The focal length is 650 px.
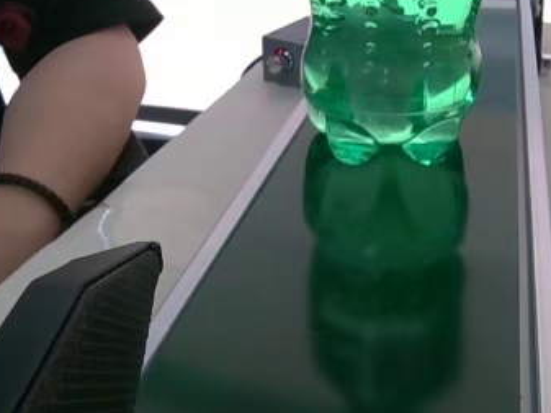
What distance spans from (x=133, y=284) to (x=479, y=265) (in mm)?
97

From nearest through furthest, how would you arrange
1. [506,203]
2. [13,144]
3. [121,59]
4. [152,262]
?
1. [152,262]
2. [506,203]
3. [13,144]
4. [121,59]

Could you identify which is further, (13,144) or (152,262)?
(13,144)

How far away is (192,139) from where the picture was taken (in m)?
0.395

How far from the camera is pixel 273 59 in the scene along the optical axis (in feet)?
1.504

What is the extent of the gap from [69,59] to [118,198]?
7.98 inches

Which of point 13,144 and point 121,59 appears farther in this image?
point 121,59

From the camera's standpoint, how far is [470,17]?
0.191m

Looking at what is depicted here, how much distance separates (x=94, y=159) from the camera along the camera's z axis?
18.43 inches

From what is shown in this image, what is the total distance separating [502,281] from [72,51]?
0.434 meters

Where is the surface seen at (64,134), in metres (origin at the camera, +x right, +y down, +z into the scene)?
(-0.146, -0.050, 0.460)

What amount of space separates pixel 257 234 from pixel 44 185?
0.289 meters

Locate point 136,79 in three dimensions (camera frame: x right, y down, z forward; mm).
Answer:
(-112, -104, 532)

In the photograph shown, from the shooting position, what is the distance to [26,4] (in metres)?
0.499

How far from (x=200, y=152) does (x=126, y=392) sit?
299 mm

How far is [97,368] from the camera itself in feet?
0.255

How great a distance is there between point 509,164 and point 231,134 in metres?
0.219

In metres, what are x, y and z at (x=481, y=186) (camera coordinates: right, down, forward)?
(0.063, -0.006, 0.195)

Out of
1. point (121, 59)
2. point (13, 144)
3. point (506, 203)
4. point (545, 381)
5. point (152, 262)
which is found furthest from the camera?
point (121, 59)

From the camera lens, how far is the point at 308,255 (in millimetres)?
169

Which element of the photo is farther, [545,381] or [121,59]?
[121,59]

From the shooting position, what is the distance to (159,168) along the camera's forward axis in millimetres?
366

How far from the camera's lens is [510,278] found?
6.02 inches
